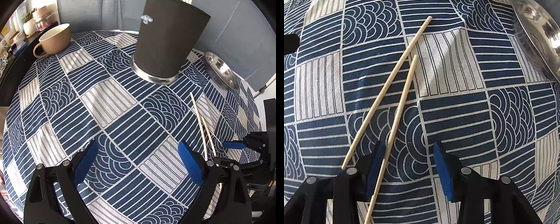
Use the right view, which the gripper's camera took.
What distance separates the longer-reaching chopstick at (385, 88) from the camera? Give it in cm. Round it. roughly 13 cm
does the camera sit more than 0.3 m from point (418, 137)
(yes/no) no
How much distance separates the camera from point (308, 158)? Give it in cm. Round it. roughly 11 cm
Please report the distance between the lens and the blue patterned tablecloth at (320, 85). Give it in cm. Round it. roughly 12 cm
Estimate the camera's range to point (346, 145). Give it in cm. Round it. roughly 12 cm
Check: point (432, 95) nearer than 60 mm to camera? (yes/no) no
